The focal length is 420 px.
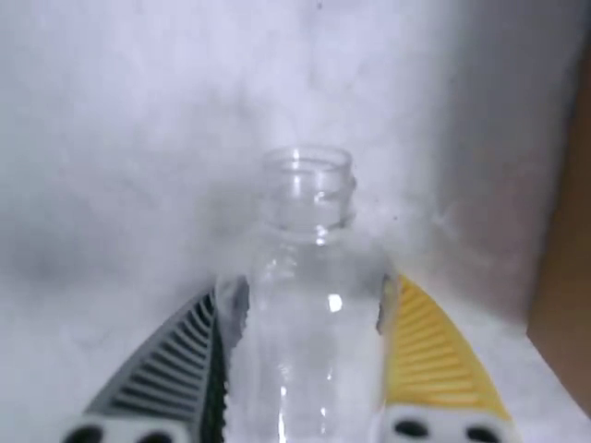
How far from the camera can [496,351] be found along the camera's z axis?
0.439 ft

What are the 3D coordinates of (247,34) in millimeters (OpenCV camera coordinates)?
(-13, -47, 106)

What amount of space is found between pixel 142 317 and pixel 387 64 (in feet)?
0.344

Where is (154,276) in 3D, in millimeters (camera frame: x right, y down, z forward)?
(-45, 17, 129)

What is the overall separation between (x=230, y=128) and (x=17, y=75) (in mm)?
58

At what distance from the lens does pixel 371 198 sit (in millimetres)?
119

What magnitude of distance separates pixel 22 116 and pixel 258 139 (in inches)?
2.53

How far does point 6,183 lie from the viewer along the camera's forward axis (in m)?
0.120

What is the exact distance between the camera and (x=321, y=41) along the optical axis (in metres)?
0.106

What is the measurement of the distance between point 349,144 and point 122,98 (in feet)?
0.204

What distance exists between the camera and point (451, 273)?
0.125m

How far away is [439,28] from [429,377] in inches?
3.46

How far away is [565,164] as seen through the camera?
0.111 m

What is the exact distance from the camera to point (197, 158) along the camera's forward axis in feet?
0.382

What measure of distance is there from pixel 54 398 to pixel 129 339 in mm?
38

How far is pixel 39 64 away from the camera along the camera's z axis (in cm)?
10.9

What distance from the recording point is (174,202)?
0.121 metres

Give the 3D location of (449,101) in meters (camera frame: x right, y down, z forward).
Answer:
(0.039, -0.031, 0.109)
